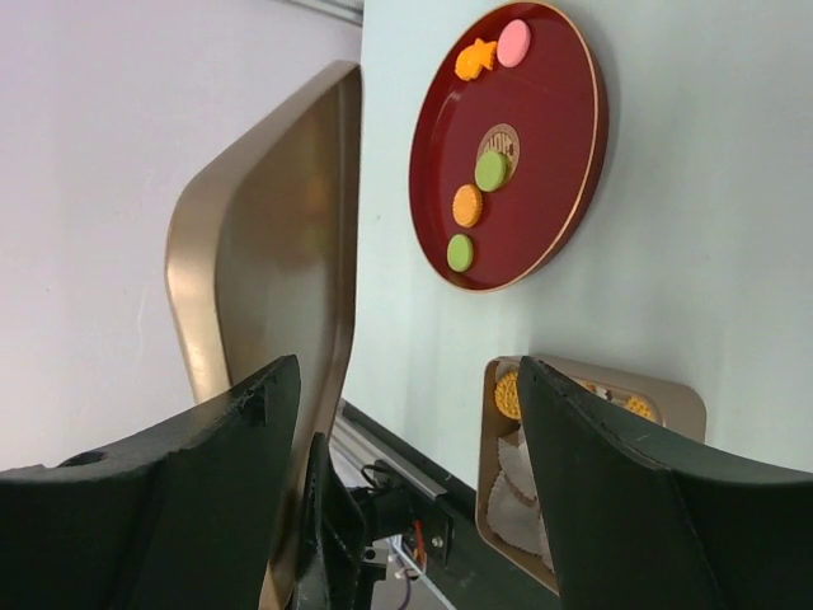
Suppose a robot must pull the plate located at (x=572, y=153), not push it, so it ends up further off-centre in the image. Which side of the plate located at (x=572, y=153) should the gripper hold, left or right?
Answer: right
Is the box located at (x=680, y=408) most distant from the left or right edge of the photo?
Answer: left
